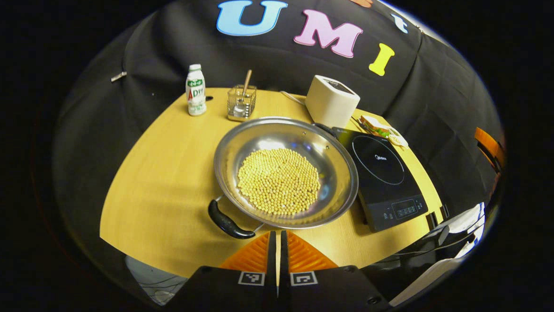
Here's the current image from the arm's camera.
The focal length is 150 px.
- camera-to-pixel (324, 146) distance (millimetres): 346
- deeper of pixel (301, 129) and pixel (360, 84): pixel (360, 84)
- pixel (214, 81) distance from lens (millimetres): 679
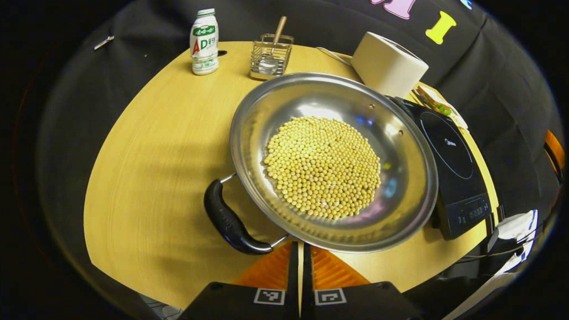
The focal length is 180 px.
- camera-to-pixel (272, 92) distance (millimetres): 225
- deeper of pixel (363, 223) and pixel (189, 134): pixel (189, 134)
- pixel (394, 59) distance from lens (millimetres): 281
